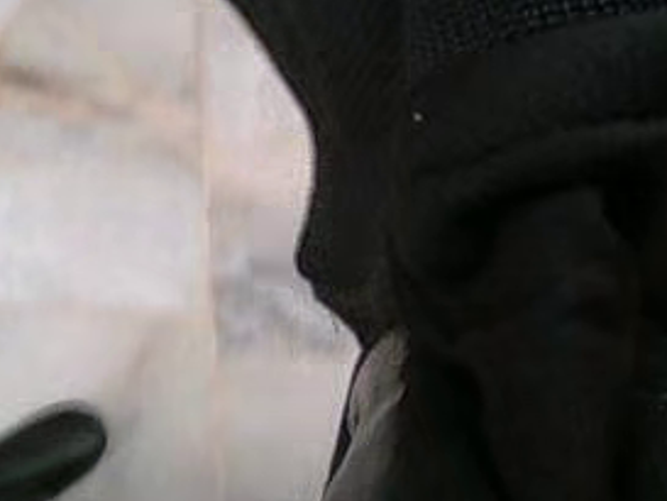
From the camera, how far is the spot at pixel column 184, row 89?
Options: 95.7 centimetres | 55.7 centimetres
95.7 centimetres
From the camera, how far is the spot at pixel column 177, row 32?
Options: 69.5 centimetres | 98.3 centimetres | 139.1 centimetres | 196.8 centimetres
98.3 centimetres
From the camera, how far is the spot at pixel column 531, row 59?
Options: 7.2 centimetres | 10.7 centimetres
7.2 centimetres
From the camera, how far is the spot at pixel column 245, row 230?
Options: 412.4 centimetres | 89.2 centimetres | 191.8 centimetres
89.2 centimetres
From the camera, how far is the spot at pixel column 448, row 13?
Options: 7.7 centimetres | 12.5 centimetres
7.7 centimetres
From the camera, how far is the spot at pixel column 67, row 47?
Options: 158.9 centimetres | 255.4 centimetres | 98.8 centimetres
98.8 centimetres
